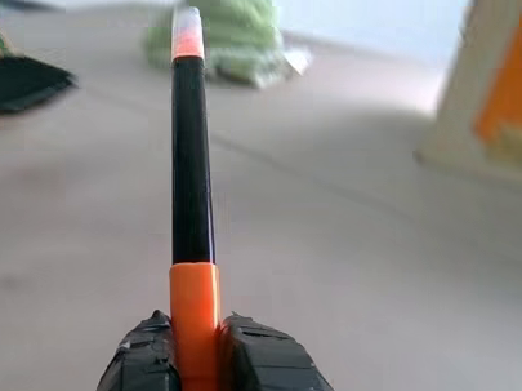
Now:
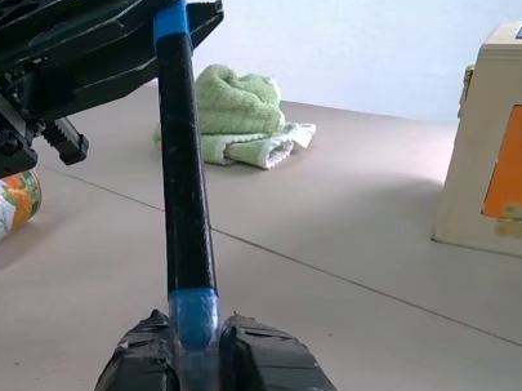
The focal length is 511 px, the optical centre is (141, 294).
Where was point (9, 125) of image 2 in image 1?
moved
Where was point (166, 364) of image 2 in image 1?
on the gripper
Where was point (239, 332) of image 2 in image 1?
on the gripper
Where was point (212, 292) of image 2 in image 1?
moved
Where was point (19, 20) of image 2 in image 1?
out of view
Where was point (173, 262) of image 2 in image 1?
on the gripper
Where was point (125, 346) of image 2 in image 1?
on the gripper
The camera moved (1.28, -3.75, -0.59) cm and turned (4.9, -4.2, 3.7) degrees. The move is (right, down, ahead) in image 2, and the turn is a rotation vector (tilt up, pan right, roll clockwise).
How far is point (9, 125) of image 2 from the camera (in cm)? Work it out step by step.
In image 1: it moved, so can't triangulate
Estimated depth ≈ 15.7 cm
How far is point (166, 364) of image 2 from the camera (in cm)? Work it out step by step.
In image 1: it moves with the camera, so can't triangulate
Estimated depth ≈ 8.0 cm
